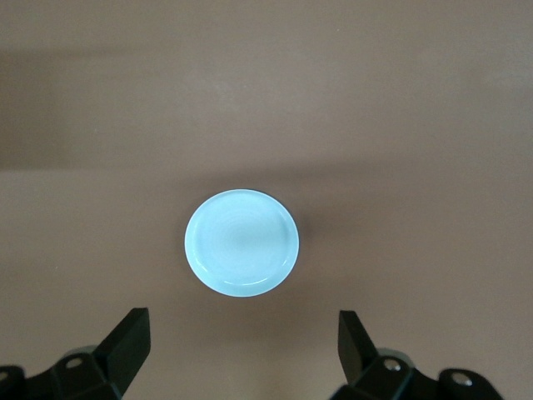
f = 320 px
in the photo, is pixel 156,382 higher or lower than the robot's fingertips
Lower.
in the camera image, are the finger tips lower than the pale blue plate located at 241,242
Yes.
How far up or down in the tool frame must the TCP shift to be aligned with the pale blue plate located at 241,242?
Down: 5.2 centimetres.
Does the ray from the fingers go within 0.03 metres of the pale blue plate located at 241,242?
No.
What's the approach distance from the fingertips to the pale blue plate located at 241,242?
37.4 centimetres.
